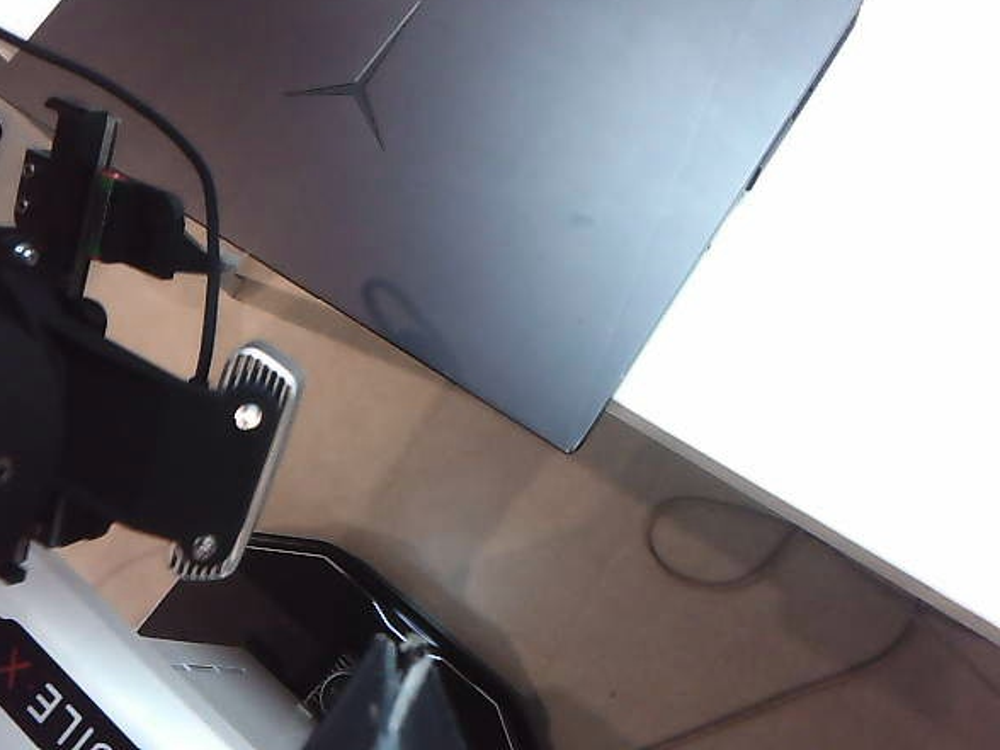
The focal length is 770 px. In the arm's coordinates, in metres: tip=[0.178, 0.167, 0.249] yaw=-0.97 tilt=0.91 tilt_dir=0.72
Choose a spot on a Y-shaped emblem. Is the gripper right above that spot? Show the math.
Y-shaped emblem: at (357, 85)
Where the gripper would land: (582, 625)
Gap right in the picture ≈ -0.079 m
Gap up in the picture ≈ 0.241 m
Picture right, in the arm's axes = (cos(yaw), sin(yaw)) = (cos(-0.97), sin(-0.97)) = (0.565, -0.825)
Picture up, in the arm's axes = (-sin(yaw), cos(yaw)) = (0.825, 0.565)
Move = gap right × picture right + gap up × picture up = -0.079 × (0.565, -0.825) + 0.241 × (0.825, 0.565) = (0.154, 0.201) m
Goal = tip + move = (0.178, 0.167) + (0.154, 0.201) = (0.332, 0.368) m
Distance to move = √(0.154² + 0.201²) = 0.253 m
Lined up (within 0.02 m)? 0.253 ≥ 0.02, so no
